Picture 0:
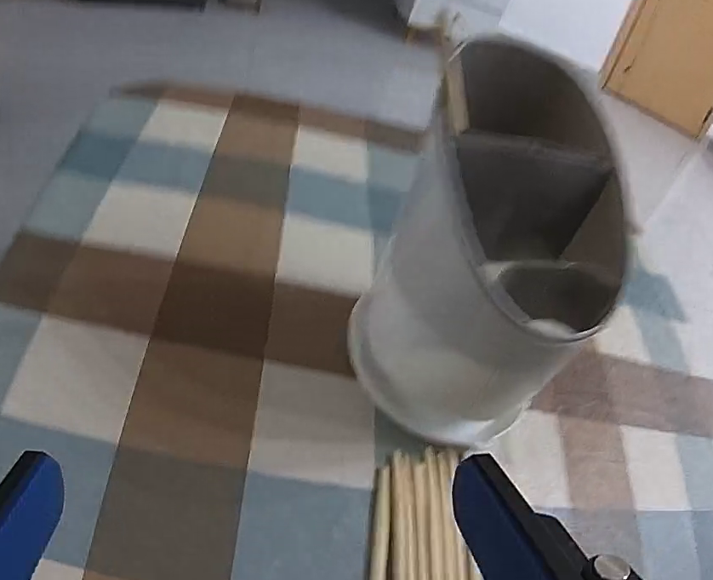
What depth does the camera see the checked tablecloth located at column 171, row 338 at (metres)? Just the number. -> 0.267
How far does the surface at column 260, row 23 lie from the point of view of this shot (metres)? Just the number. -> 1.573
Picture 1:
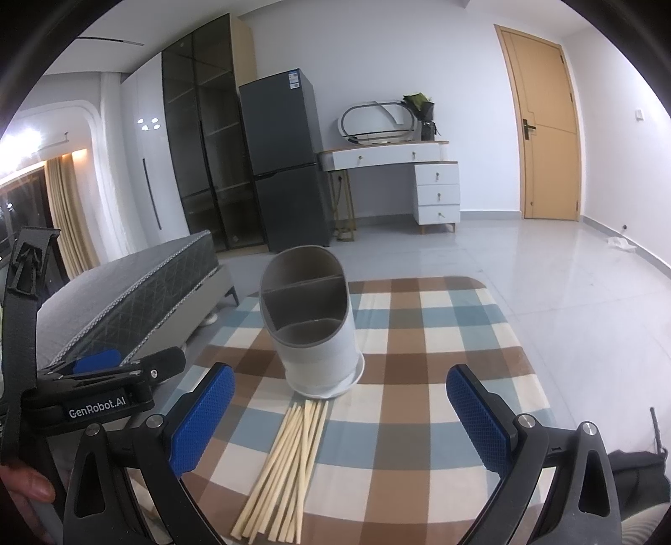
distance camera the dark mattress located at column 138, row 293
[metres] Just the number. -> 0.678
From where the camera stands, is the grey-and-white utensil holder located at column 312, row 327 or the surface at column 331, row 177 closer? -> grey-and-white utensil holder located at column 312, row 327
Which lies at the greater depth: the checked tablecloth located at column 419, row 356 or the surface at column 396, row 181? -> surface at column 396, row 181
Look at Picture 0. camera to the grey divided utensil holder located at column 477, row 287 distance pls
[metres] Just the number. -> 0.196
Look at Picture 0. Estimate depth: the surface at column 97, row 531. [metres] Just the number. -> 0.188
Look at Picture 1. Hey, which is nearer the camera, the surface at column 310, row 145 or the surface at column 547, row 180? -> surface at column 310, row 145
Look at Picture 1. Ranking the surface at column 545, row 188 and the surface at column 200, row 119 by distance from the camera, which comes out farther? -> surface at column 545, row 188
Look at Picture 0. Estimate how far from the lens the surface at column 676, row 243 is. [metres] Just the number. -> 1.431
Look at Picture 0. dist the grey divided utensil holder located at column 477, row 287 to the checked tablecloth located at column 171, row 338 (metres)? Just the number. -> 0.163
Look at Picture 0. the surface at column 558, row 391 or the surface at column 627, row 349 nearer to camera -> surface at column 558, row 391
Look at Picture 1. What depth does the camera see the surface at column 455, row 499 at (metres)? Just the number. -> 0.177
